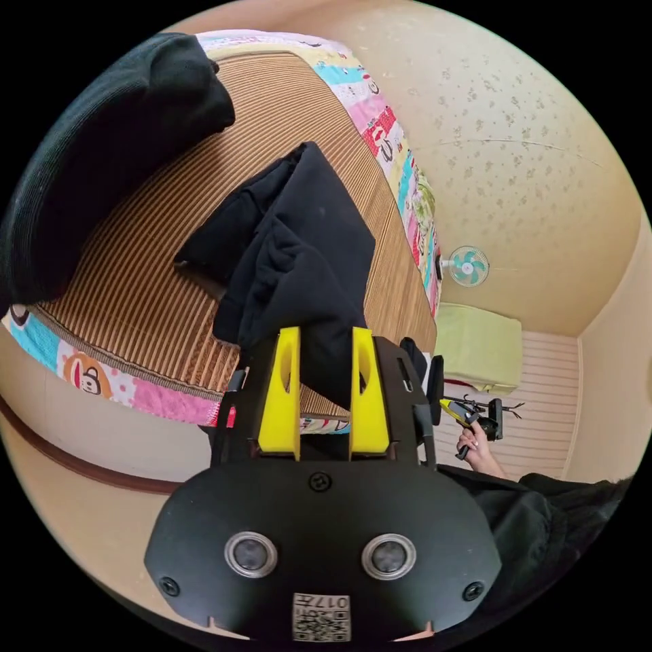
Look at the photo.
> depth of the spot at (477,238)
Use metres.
1.22 m
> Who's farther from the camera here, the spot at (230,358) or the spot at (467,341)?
The spot at (467,341)
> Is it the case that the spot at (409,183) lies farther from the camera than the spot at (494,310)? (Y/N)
N
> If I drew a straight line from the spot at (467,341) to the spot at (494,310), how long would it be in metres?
0.56 m
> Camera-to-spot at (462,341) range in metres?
1.99 m
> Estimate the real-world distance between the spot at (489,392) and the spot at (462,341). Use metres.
0.90 m
